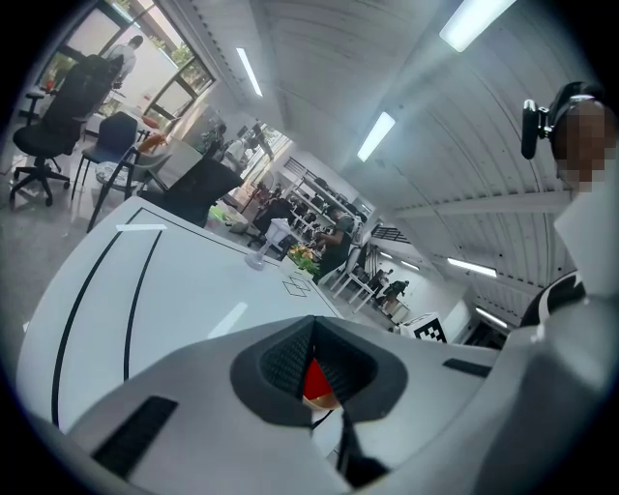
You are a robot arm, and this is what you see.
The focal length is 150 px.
The camera sees the spot at pixel (328,137) at a depth of 2.78 meters.
The spot at pixel (406,170) is at a depth of 2.11 meters.
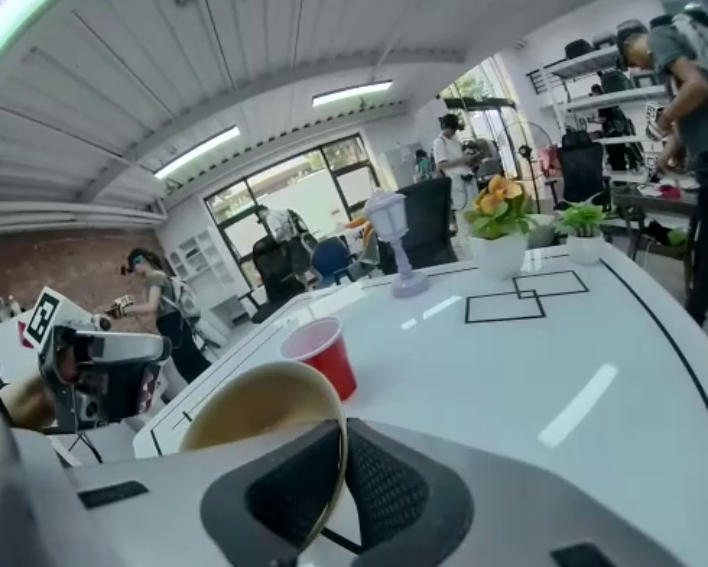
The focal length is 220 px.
The camera sees the spot at pixel (312,169) at a depth of 3.94 meters.
The spot at pixel (295,135) is at a depth of 3.60 meters.
